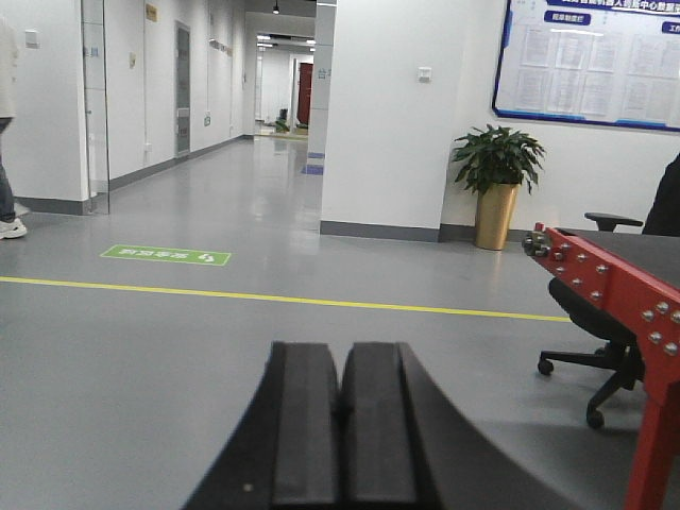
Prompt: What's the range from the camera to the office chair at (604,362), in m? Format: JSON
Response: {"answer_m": 1.92}

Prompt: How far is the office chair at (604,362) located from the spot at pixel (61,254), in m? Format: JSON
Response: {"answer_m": 2.82}

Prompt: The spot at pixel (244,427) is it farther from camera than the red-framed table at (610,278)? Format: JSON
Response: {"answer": false}

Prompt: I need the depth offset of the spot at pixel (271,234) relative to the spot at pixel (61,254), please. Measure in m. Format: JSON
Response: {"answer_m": 0.76}

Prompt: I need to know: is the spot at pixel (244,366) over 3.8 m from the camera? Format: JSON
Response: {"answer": false}

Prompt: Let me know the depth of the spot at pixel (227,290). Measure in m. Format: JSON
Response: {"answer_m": 2.66}

